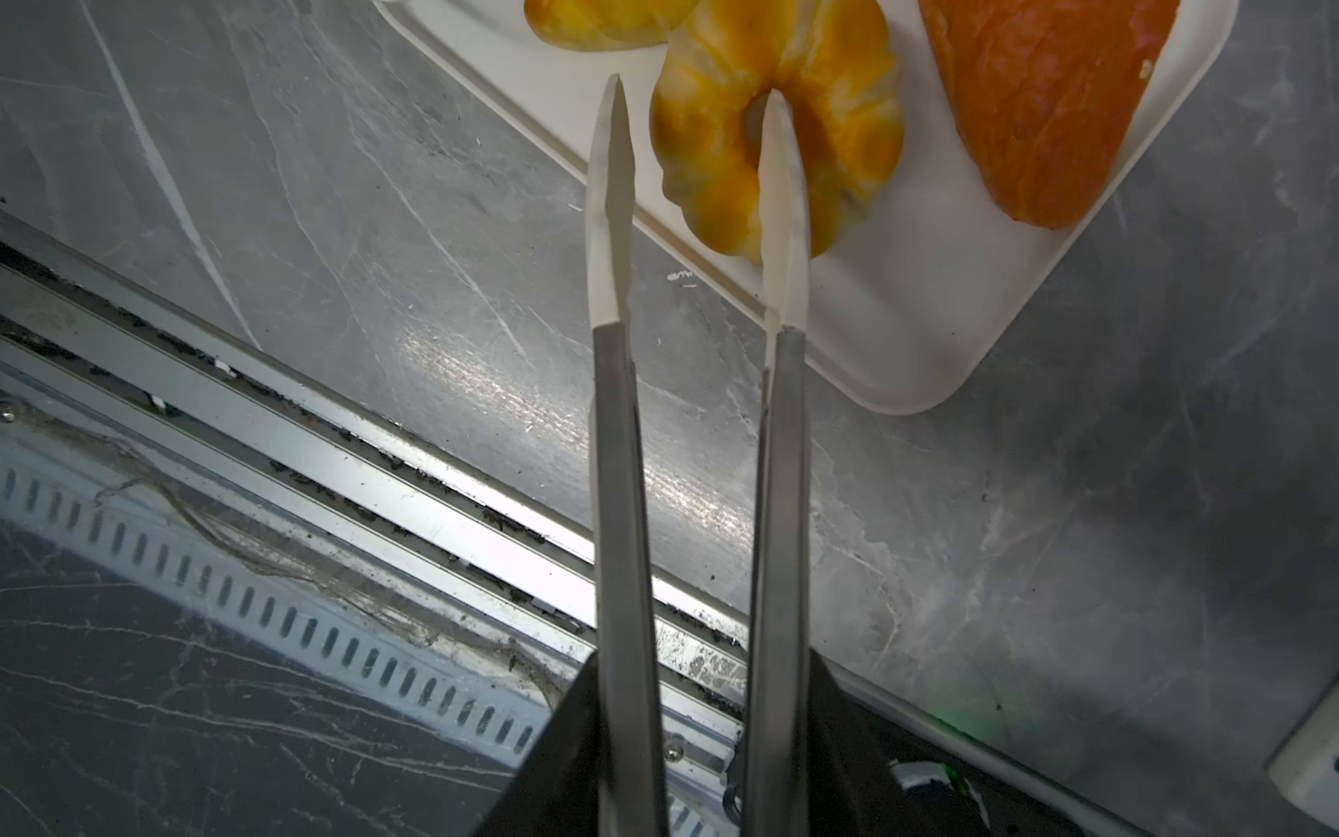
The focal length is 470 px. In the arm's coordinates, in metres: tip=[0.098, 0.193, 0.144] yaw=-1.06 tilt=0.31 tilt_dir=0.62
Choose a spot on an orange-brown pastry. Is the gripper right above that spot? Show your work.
Orange-brown pastry: pixel (806, 47)
Spot straight below the gripper: (703, 466)
Offset right in the image ~ 0.032 m
Offset up in the image ~ 0.144 m
Image right, in the arm's axes = (cos(yaw), sin(yaw)) = (cos(-1.06), sin(-1.06)) = (0.489, -0.872)
Image up, in the arm's axes = (-sin(yaw), cos(yaw)) = (0.872, 0.489)
Move = offset right * image right + offset up * image up = 0.032 * (0.489, -0.872) + 0.144 * (0.872, 0.489) = (0.141, 0.043) m
Goal = tip + move = (0.098, 0.193) + (0.141, 0.043) = (0.239, 0.236) m
Distance to move = sqrt(0.141**2 + 0.043**2) = 0.147 m
Lined up (within 0.02 m)? 0.147 >= 0.02, so no
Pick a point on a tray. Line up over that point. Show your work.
Tray: pixel (923, 286)
Spot straight below the gripper: (703, 466)
Offset right in the image ~ 0.099 m
Offset up in the image ~ 0.080 m
Image right, in the arm's axes = (cos(yaw), sin(yaw)) = (cos(-1.06), sin(-1.06)) = (0.489, -0.872)
Image up, in the arm's axes = (-sin(yaw), cos(yaw)) = (0.872, 0.489)
Move = offset right * image right + offset up * image up = 0.099 * (0.489, -0.872) + 0.080 * (0.872, 0.489) = (0.118, -0.047) m
Goal = tip + move = (0.098, 0.193) + (0.118, -0.047) = (0.216, 0.146) m
Distance to move = sqrt(0.118**2 + (-0.047)**2) = 0.127 m
Lined up before the move (within 0.02 m)? 0.127 >= 0.02, so no
